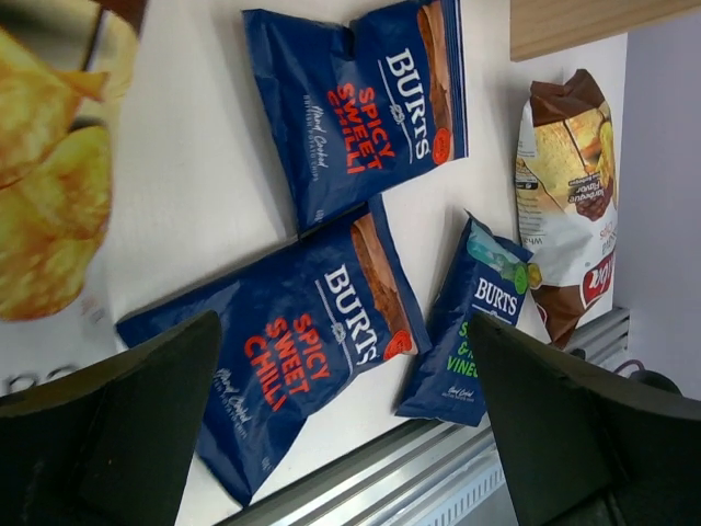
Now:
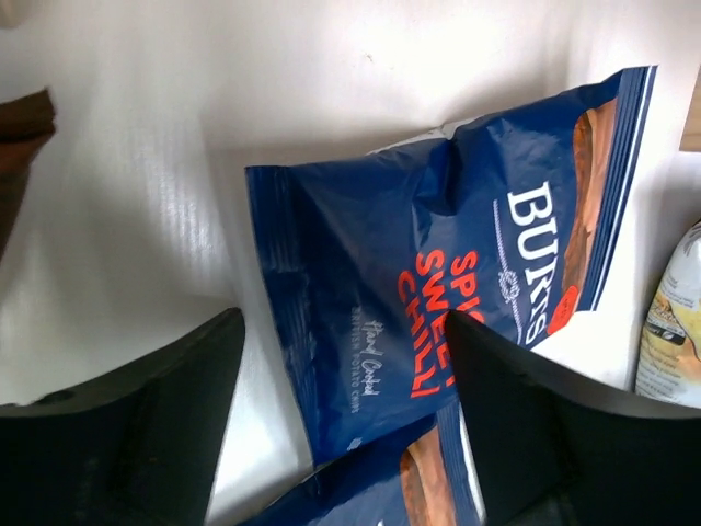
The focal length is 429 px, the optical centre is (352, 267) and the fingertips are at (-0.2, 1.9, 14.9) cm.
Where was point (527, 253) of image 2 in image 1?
[404, 92]
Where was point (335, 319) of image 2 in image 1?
[296, 106]
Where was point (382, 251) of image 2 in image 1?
[316, 76]
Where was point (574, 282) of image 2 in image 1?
[444, 125]
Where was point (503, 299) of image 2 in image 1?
[395, 122]
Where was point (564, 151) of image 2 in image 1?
[413, 29]
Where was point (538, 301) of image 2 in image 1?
[418, 124]
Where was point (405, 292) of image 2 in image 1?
[333, 101]
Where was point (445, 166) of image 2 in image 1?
[345, 38]
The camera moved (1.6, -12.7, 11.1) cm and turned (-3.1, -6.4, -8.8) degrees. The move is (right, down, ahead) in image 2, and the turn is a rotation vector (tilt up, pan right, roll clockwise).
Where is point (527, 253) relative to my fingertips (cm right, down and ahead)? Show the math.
Same point in image 1: (404, 92)
Lens distortion: small
Without the rotation = (404, 92) rotated by (3.1, 6.4, 8.8) degrees = (485, 74)
Disparity in y = 74 - 253 = -179 px
Pixels from centre = 74 - 267 = -193 px
Depth = (focal length * move down - pixels from centre * move ahead) / disparity = (429 * (-12.7) - (-193) * 11.1) / (-179) = (-5448.3 - (-2142.3)) / (-179) = -3306 / (-179) = 18.5 cm
Right of the camera = (x - centre x) * depth / focal length = (527 - 352) * 18.5 / 429 = 7.5 cm
Down from the camera = (y - centre y) * depth / focal length = (253 - 267) * 18.5 / 429 = -0.6 cm
Offset = (right, down, depth) - fingertips = (7.5, -0.6, 18.5) - (-0.2, 1.9, 14.9) = (7.7, -2.5, 3.6) cm
Would the fingertips close on that exact spot? no
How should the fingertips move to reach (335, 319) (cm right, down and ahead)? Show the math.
Same point in image 1: (296, 106)
Lens distortion: small
Without the rotation = (296, 106) rotated by (3.1, 6.4, 8.8) degrees = (371, 77)
Disparity in y = 77 - 319 = -242 px
Pixels from centre = 77 - 267 = -190 px
Depth = (focal length * move down - pixels from centre * move ahead) / disparity = (429 * (-12.7) - (-190) * 11.1) / (-242) = (-5448.3 - (-2109)) / (-242) = -3339.3 / (-242) = 13.8 cm
Right of the camera = (x - centre x) * depth / focal length = (335 - 352) * 13.8 / 429 = -0.5 cm
Down from the camera = (y - centre y) * depth / focal length = (319 - 267) * 13.8 / 429 = 1.7 cm
Offset = (right, down, depth) - fingertips = (-0.5, 1.7, 13.8) - (-0.2, 1.9, 14.9) = (-0.3, -0.2, -1.1) cm
Would the fingertips close on that exact spot? maybe
